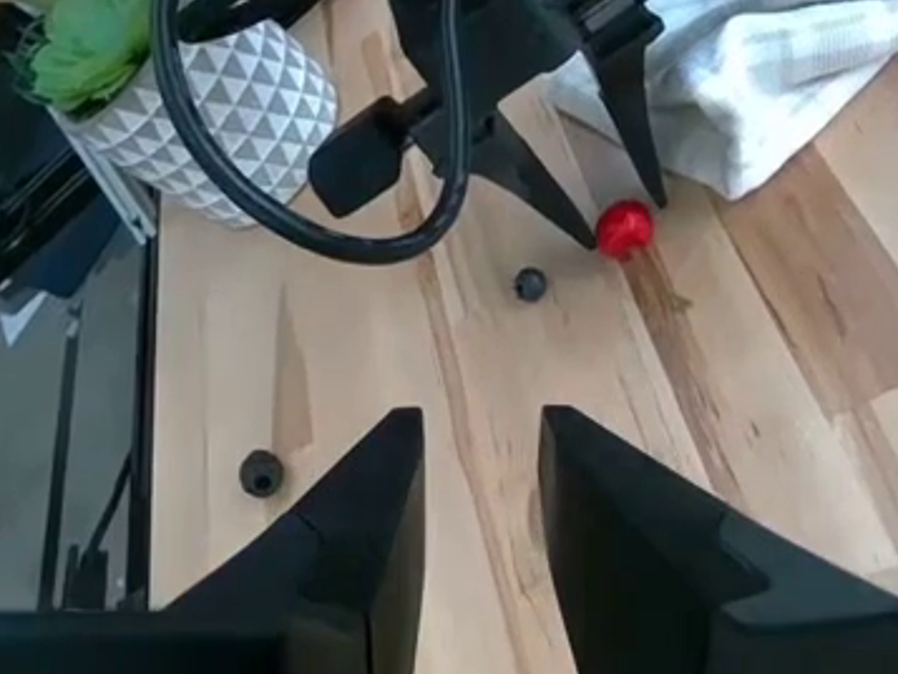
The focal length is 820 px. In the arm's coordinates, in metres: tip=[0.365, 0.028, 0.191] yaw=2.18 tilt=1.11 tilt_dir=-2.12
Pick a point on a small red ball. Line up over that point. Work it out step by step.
Small red ball: pixel (625, 232)
Going straight down, the gripper lands at: (880, 667)
Offset right in the image ≈ -0.043 m
Offset up in the image ≈ 0.171 m
Image right, in the arm's axes = (cos(yaw), sin(yaw)) = (cos(2.18), sin(2.18)) = (-0.572, 0.820)
Image up, in the arm's axes = (-sin(yaw), cos(yaw)) = (-0.820, -0.572)
Move = offset right × image right + offset up × image up = -0.043 × (-0.572, 0.820) + 0.171 × (-0.820, -0.572) = (-0.116, -0.133) m
Goal = tip + move = (0.365, 0.028) + (-0.116, -0.133) = (0.249, -0.105) m
Distance to move = √((-0.116)² + (-0.133)²) = 0.176 m
Lined up before the move (within 0.02 m)? 0.176 ≥ 0.02, so no
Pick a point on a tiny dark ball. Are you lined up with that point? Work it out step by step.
Tiny dark ball: pixel (260, 466)
Going straight down, the gripper lands at: (880, 667)
Offset right in the image ≈ -0.258 m
Offset up in the image ≈ 0.124 m
Image right, in the arm's axes = (cos(yaw), sin(yaw)) = (cos(2.18), sin(2.18)) = (-0.572, 0.820)
Image up, in the arm's axes = (-sin(yaw), cos(yaw)) = (-0.820, -0.572)
Move = offset right × image right + offset up × image up = -0.258 × (-0.572, 0.820) + 0.124 × (-0.820, -0.572) = (0.046, -0.282) m
Goal = tip + move = (0.365, 0.028) + (0.046, -0.282) = (0.411, -0.254) m
Distance to move = √(0.046² + (-0.282)²) = 0.286 m
Lined up (within 0.02 m)? 0.286 ≥ 0.02, so no
